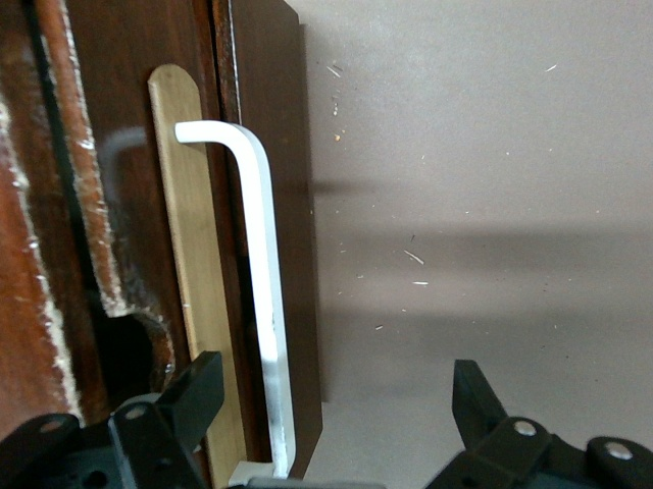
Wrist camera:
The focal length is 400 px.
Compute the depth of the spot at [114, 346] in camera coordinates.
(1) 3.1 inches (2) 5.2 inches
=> (2)
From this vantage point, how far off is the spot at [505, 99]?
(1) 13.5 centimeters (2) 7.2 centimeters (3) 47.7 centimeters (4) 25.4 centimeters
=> (4)
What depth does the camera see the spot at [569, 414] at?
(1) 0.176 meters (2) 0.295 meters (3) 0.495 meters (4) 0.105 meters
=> (2)
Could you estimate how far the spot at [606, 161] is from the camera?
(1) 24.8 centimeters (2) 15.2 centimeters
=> (1)
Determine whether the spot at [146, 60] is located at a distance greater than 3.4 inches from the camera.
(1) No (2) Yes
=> (2)
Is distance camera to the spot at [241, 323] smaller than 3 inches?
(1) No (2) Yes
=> (1)
